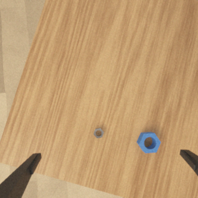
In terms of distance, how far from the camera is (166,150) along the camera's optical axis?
227 millimetres

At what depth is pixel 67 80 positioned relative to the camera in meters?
0.23

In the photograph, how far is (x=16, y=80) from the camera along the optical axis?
0.742 ft

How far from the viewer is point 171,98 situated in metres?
0.23

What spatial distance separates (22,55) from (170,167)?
0.27 meters

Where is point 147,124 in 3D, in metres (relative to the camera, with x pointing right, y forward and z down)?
(0.069, 0.229, 0.037)

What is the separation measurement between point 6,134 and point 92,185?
0.14m

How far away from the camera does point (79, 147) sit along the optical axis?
0.22 meters

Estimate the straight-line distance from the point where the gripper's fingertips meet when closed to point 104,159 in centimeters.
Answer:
12.1

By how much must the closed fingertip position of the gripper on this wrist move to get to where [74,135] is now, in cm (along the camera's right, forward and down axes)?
(-4.3, 11.2, 1.4)

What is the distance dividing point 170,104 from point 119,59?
10.0 centimetres

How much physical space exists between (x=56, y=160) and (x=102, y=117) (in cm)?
8.8

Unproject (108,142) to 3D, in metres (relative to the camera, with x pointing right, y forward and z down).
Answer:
(0.014, 0.225, 0.062)

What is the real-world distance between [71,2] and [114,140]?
0.21 m

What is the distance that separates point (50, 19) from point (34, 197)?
0.26 m

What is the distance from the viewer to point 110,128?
22.6cm

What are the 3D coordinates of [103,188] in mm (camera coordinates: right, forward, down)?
(6, 220, 124)

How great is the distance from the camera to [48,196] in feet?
0.71

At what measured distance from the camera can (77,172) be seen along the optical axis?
22.0 centimetres

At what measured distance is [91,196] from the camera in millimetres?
219
